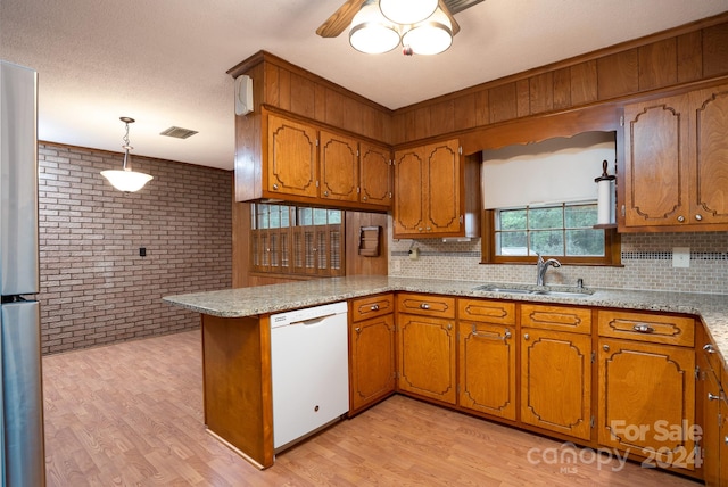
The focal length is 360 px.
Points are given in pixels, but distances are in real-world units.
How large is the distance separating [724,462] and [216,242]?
5872mm

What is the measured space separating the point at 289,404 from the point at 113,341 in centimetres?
383

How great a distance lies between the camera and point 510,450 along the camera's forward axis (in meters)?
2.20

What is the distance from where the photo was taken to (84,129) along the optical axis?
382cm

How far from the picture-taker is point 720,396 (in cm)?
131

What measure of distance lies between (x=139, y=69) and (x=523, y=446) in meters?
3.58

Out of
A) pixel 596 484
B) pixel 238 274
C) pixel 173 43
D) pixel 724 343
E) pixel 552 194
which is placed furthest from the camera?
pixel 238 274

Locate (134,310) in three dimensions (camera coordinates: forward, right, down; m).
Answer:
(4.93, -3.10, 0.90)

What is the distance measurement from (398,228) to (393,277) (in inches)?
21.5

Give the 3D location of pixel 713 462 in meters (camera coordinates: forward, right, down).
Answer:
(1.52, 1.46, 0.92)

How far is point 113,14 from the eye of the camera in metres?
1.95

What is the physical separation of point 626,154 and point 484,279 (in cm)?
135

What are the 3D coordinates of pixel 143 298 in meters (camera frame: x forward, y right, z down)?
(5.01, -3.03, 0.76)

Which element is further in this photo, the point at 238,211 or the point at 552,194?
the point at 238,211

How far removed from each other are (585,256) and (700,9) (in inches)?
61.7

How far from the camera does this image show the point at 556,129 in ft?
8.47

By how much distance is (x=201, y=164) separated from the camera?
556 centimetres

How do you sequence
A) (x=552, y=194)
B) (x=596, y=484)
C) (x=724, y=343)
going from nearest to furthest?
1. (x=724, y=343)
2. (x=596, y=484)
3. (x=552, y=194)

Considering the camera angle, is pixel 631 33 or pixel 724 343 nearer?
pixel 724 343

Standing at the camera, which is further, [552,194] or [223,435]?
[552,194]

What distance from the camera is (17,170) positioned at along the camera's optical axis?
0.87 m

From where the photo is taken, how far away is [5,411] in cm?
85

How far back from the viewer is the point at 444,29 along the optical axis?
1.58 m
